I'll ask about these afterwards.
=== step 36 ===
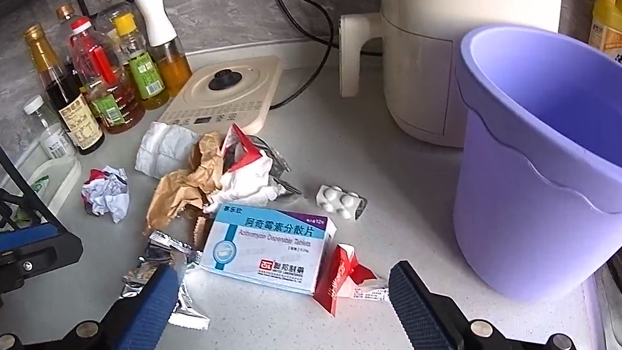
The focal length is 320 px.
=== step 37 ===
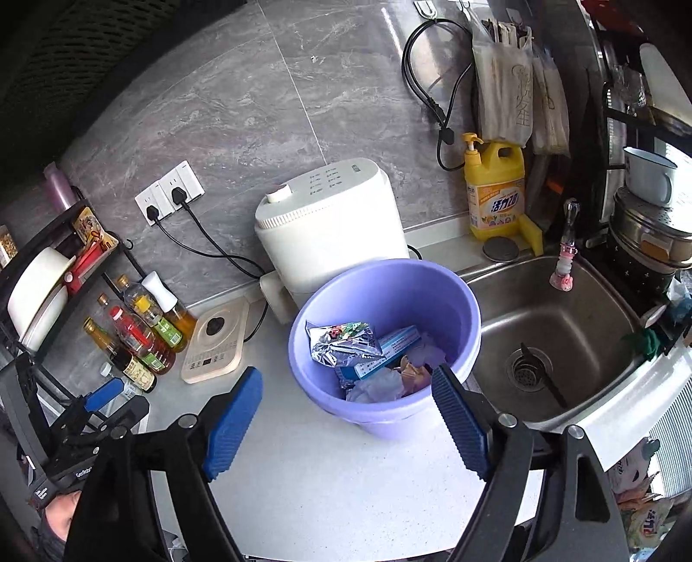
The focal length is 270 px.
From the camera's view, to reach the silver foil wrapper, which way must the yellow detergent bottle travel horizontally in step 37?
left

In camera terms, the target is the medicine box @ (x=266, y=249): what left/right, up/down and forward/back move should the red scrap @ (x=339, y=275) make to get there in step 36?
left by 0.055 m, up by 0.014 m and forward by 0.030 m

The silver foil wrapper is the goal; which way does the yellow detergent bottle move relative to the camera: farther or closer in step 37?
closer

